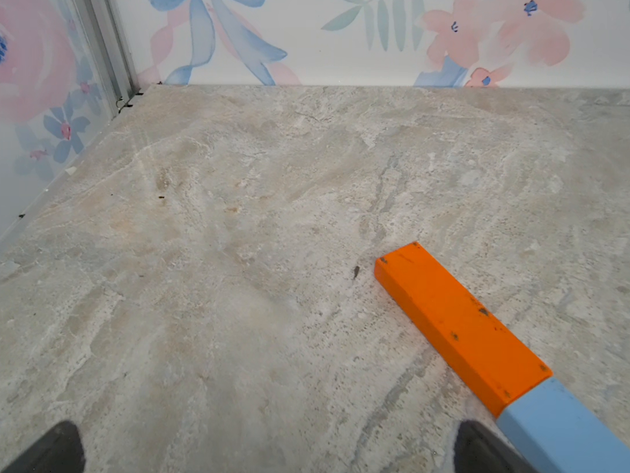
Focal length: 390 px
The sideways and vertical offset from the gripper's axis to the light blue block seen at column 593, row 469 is 11.8 centimetres right and 5.4 centimetres down.
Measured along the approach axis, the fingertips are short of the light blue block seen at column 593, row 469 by 2.5 centimetres.
